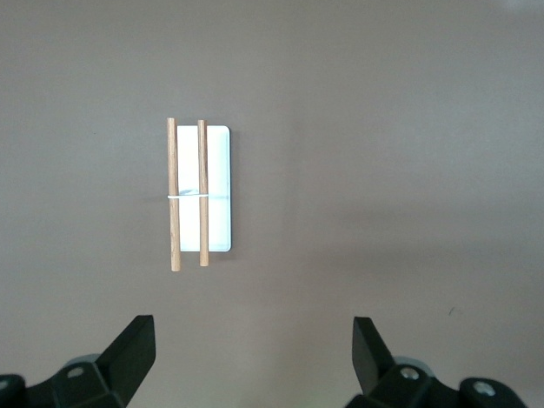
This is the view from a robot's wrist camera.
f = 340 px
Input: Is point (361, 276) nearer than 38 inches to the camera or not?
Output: Yes.
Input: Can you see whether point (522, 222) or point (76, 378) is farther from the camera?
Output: Point (522, 222).
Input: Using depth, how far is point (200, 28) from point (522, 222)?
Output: 28.6 inches.
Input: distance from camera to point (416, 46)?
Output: 24.6 inches.
